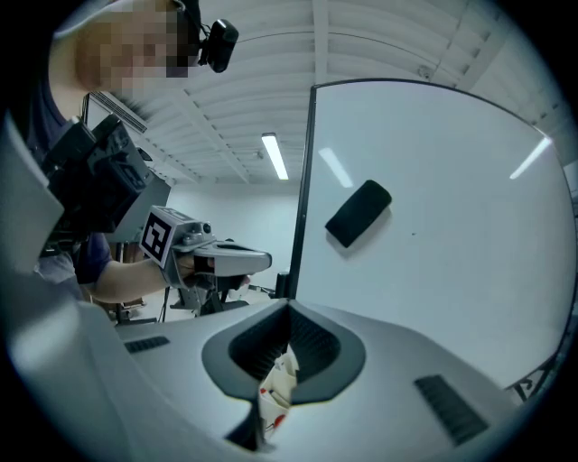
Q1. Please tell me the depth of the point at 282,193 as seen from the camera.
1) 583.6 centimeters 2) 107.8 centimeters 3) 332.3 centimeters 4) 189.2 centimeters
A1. 3

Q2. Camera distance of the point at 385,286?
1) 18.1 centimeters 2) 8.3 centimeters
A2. 1

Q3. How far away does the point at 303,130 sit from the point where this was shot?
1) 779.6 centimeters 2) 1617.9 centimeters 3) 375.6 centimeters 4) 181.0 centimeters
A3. 4

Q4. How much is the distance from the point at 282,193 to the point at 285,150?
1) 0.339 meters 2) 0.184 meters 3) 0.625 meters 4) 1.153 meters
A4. 4

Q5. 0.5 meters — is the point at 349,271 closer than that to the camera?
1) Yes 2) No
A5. 1

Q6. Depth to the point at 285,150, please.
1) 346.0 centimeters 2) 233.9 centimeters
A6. 2

